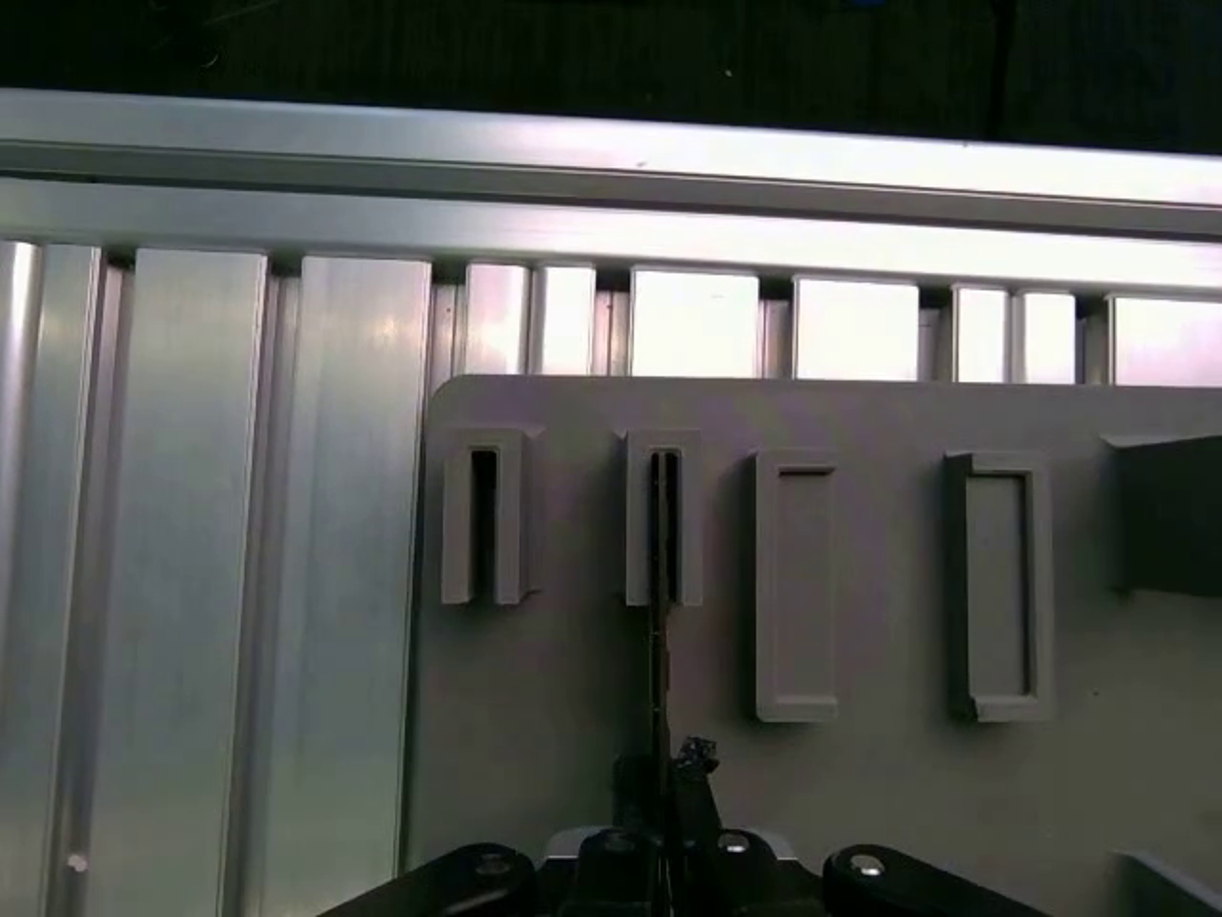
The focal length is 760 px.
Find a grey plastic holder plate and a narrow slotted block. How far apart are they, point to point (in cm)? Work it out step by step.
Grey plastic holder plate: pixel (902, 577), depth ≈ 17.4 cm
Narrow slotted block: pixel (795, 482), depth ≈ 16.6 cm
Difference across the image ≈ 3.5 cm
Depth difference = 17.4 - 16.6 = 0.8 cm
Total distance = √(difference across the image² + depth difference²) = √(3.5² + 0.8²) = 3.6 cm
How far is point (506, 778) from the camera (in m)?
0.17
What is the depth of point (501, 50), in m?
0.98
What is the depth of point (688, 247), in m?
0.18
